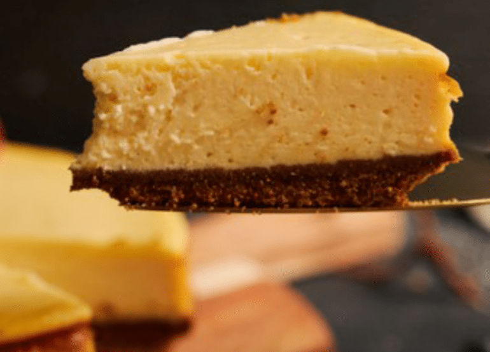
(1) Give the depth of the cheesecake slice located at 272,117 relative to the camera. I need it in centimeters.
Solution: It's roughly 35.0 centimeters from the lens.
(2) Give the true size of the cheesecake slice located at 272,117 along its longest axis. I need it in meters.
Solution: Approximately 0.103 meters.
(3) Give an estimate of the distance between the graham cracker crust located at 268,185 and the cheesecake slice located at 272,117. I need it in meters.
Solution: My estimate is 0.019 meters.
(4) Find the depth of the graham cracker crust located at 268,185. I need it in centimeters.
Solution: The camera is 35.1 centimeters from the graham cracker crust located at 268,185.
